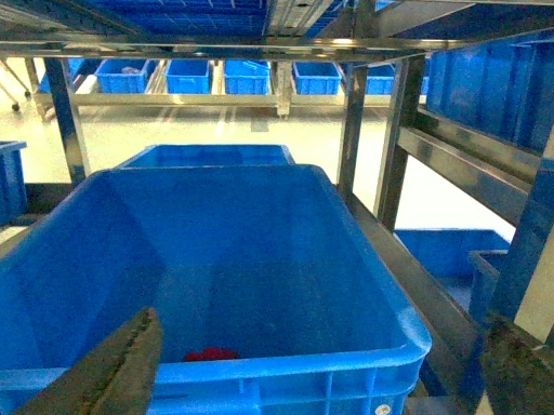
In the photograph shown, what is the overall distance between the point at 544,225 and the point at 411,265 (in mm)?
333

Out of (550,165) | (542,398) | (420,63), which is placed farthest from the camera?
(420,63)

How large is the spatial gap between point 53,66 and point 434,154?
81.2 centimetres

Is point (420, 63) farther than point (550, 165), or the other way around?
point (420, 63)

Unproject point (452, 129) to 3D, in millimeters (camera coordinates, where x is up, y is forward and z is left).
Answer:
(150, 843, -337)

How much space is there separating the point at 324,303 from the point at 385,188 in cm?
53.5

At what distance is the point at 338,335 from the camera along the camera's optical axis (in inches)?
19.06

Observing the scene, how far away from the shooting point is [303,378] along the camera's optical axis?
0.248m

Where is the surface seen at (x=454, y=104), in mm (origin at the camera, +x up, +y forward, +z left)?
(215, 920, -372)

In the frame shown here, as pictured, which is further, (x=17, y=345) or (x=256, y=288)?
(x=256, y=288)

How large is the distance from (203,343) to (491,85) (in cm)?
65.8

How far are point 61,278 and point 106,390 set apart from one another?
17.06 inches

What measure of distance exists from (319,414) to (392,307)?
8.8cm

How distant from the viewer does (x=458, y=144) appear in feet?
2.663

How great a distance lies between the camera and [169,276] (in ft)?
2.183

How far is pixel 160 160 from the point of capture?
104.1cm

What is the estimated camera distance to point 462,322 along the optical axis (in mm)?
526

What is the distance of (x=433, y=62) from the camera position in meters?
0.998

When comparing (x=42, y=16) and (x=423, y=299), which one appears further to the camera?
(x=423, y=299)

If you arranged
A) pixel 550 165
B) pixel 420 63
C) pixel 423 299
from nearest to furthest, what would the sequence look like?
pixel 550 165 → pixel 423 299 → pixel 420 63

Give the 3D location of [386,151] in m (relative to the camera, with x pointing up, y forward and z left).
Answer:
(0.130, 1.030, -0.257)

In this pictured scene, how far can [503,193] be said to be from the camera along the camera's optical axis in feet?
1.968

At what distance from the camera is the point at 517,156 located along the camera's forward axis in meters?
0.615
